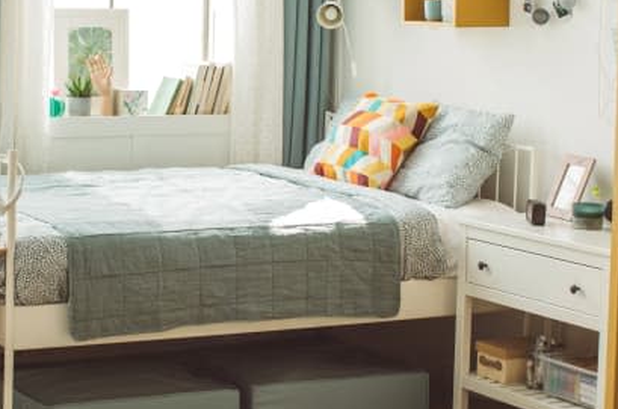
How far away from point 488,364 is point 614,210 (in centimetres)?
91

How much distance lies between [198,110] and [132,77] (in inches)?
12.6

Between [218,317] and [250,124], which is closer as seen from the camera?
[218,317]

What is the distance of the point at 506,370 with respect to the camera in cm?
467

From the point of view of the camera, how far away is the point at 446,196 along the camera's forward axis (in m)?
4.90

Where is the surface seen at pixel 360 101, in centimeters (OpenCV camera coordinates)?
(19, -38, 558)

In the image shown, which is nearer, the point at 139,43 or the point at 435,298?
the point at 435,298

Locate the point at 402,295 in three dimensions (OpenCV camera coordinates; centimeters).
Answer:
(29, 28, 474)

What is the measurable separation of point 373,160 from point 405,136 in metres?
0.14

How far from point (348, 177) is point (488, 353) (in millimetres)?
882

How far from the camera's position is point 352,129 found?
5.38 meters

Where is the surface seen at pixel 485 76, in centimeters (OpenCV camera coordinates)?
(60, -44, 526)

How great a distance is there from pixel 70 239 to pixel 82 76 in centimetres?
157

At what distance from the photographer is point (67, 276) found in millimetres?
4197

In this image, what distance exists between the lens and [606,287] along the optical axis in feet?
13.7

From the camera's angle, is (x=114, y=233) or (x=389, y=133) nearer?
(x=114, y=233)

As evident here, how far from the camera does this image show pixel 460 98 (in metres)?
5.39

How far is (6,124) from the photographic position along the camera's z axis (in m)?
5.37

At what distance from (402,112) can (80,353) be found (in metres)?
1.47

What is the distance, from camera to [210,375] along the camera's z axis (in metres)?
4.93

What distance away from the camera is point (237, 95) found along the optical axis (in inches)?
231
